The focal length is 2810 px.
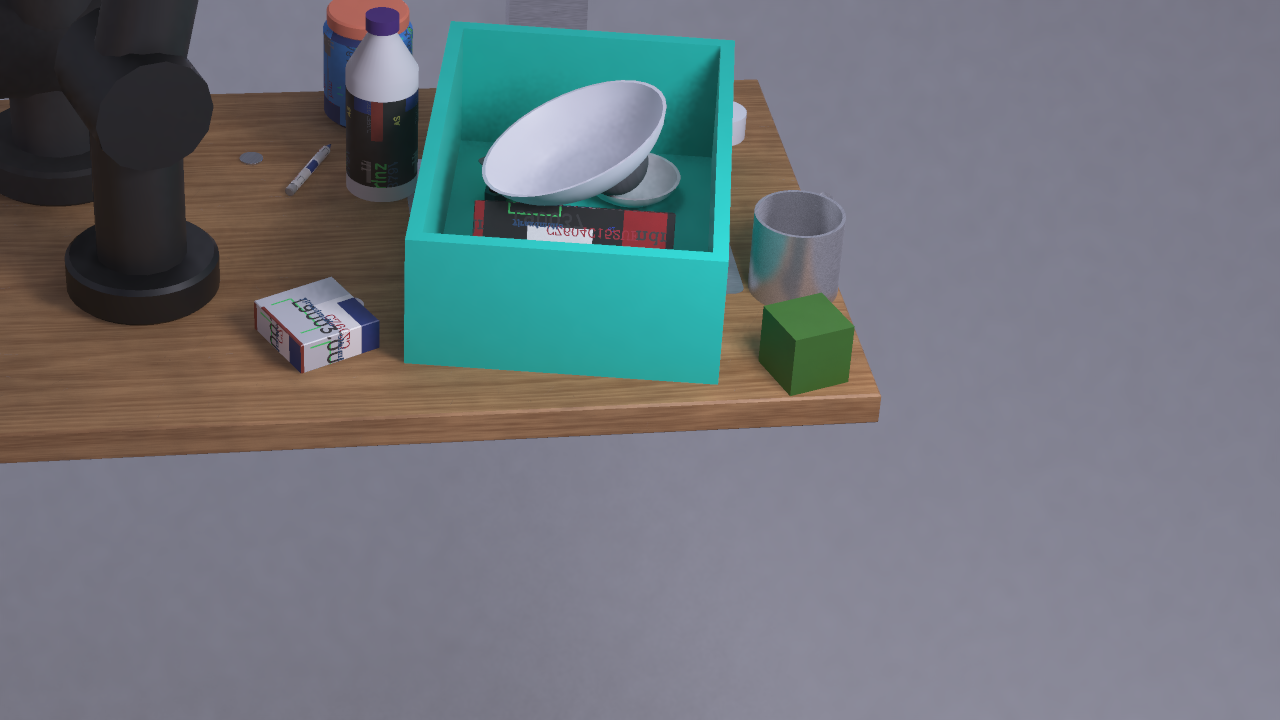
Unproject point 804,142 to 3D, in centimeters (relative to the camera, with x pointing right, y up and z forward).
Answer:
(26.1, 34.5, 446.2)

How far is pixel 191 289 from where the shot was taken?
2344mm

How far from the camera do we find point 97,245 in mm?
2354

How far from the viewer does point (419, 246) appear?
2256mm

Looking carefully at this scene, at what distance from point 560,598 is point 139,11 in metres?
1.424

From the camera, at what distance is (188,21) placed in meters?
2.243

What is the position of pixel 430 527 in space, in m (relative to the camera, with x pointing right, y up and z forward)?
(-0.268, -0.214, 3.591)

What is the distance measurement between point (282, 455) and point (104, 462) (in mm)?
230

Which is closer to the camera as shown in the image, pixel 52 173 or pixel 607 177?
pixel 607 177

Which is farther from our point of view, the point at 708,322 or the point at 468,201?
the point at 468,201

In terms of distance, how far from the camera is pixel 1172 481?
376.2 centimetres

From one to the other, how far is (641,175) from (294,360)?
1.250 feet

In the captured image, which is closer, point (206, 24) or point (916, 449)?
point (916, 449)

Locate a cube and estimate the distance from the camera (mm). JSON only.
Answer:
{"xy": [806, 344], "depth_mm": 2288}

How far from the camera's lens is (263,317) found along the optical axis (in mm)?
2328

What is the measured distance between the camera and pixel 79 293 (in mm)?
2345

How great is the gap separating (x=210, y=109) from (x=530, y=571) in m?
1.360

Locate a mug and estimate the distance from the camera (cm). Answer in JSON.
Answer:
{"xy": [796, 246], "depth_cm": 237.9}

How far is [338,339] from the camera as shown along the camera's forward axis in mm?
2304
